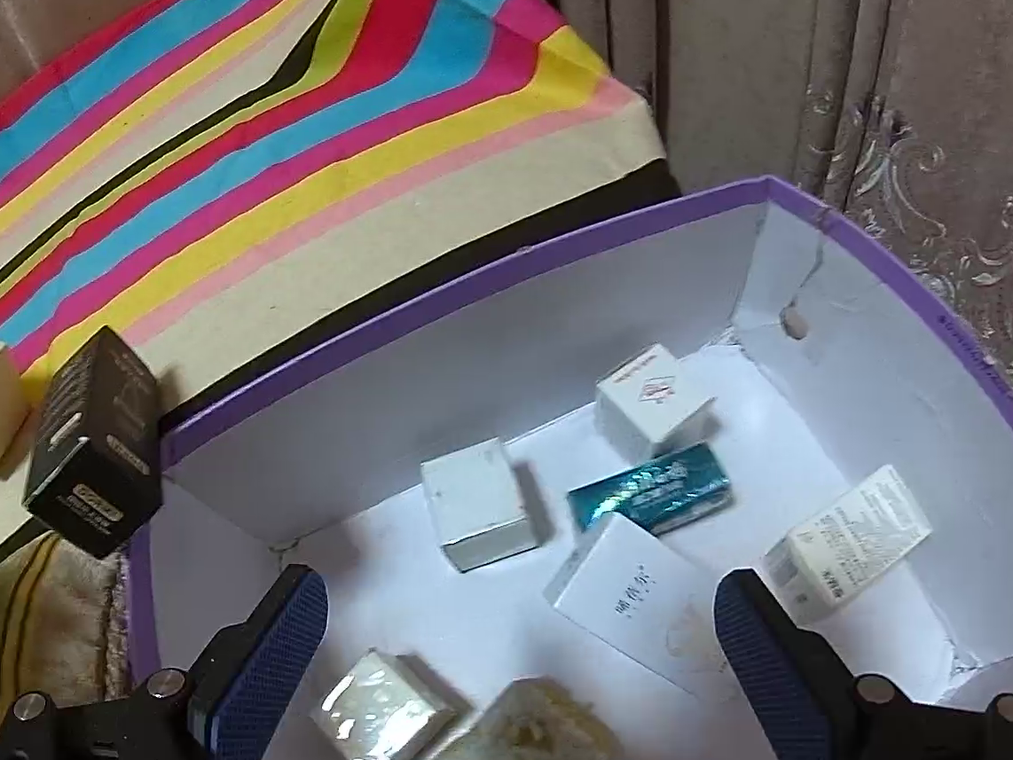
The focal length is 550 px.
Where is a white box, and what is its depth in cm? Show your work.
Pixel: (470, 486)
Endpoints: (457, 450), (494, 559)
Span in pixels = sqrt((494 - 457)^2 + (559 - 450)^2) = 115 px
Actual span ≈ 5.3 cm
Distance from the camera = focal length * actual span / span in pixels = 550 * 5.3 / 115 = 25.3 cm
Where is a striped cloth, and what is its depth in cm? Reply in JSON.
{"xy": [341, 105], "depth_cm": 33.8}
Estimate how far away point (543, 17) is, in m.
0.28
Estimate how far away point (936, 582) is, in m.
0.20
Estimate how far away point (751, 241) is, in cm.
23.9
